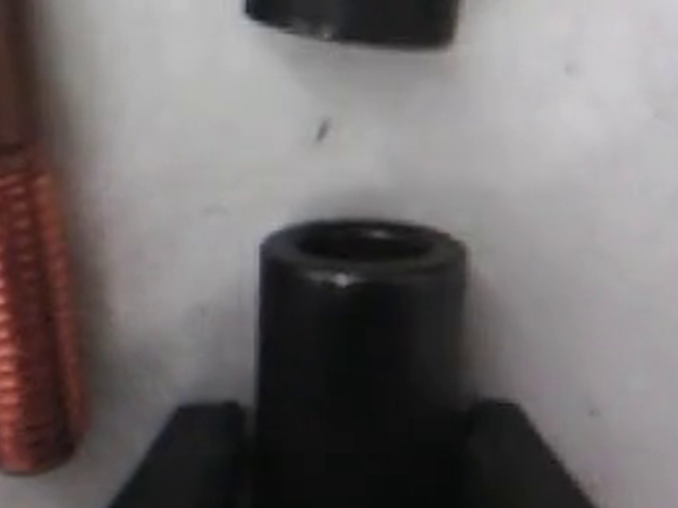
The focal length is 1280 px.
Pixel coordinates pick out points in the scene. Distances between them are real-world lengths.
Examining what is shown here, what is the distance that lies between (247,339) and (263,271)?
2.0cm

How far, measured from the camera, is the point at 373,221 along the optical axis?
0.380 feet

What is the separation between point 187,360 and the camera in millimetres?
124

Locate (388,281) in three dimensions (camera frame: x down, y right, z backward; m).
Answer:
(0.002, 0.004, -0.100)

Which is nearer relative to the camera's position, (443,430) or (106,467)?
(443,430)

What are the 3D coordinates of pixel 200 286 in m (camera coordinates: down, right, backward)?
(0.003, -0.013, -0.122)

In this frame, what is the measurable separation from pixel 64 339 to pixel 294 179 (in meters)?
0.025

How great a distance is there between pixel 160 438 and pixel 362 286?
0.020 metres

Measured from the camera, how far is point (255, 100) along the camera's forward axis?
117 millimetres

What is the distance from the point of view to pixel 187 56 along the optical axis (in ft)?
0.377

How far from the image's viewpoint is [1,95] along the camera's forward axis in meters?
0.104

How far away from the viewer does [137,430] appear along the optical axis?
126 mm

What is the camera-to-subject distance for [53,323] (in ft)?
0.364

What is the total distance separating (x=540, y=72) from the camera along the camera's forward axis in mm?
118

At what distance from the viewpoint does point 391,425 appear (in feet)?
0.339

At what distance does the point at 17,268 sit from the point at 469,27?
4.5 centimetres

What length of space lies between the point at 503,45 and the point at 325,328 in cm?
3.4

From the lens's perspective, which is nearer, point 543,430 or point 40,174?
point 40,174

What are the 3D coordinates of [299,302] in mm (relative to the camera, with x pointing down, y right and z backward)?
(4, -3, -102)
